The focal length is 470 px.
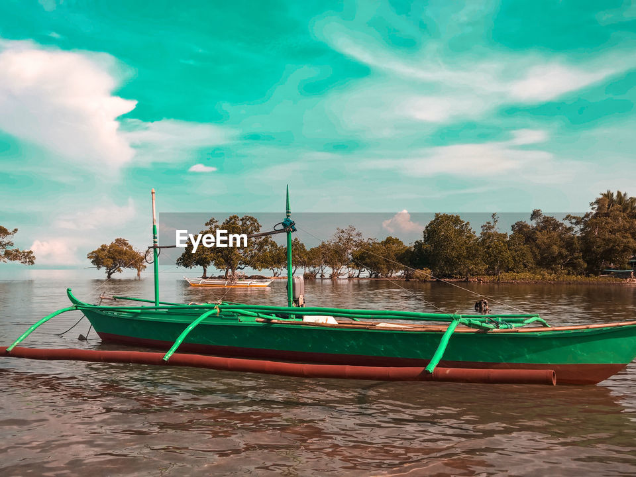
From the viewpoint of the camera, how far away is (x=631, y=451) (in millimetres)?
7616

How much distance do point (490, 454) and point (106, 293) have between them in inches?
1975

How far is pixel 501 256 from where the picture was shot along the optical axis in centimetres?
7718

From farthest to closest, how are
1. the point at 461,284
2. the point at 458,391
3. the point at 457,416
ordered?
the point at 461,284 → the point at 458,391 → the point at 457,416

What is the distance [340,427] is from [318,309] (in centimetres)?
384

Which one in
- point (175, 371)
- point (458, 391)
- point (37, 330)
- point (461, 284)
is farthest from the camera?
point (461, 284)

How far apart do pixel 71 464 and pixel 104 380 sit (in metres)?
5.55

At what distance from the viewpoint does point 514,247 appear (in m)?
81.1

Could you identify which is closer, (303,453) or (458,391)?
(303,453)

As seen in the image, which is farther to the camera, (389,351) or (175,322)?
(175,322)

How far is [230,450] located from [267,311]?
19.1 feet

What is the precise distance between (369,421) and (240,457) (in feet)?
9.12

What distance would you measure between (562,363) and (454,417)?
3.31 meters

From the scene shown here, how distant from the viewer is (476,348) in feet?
36.2

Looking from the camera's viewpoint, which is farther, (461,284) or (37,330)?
(461,284)

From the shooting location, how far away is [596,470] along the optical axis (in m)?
6.84

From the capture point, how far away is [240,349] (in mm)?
13213

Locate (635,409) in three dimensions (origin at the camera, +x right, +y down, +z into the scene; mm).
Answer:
(6254, 3387, 9812)

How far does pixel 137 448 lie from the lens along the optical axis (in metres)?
7.26

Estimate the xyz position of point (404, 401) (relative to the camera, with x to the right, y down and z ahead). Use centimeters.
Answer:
(182, 349, 1021)

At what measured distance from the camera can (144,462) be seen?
6.77m

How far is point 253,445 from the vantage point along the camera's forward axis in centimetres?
754

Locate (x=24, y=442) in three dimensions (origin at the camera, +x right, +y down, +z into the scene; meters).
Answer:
(-4.82, 3.36, 7.43)
